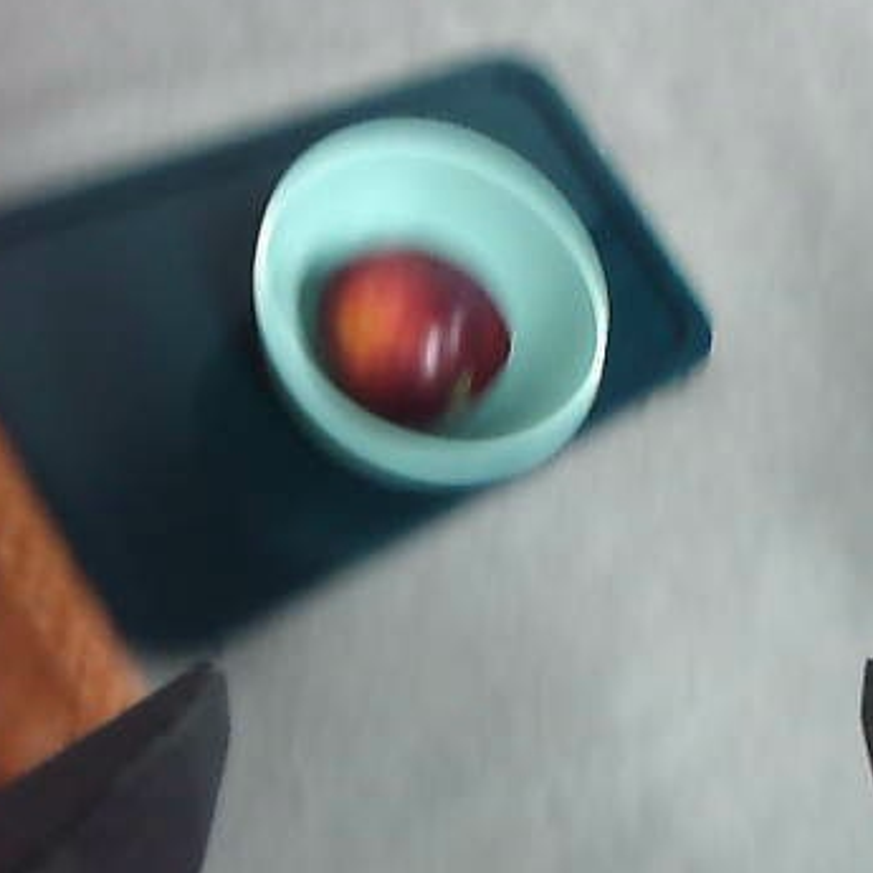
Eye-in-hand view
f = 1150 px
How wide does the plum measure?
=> 0.058 m
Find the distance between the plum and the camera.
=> 0.378 m
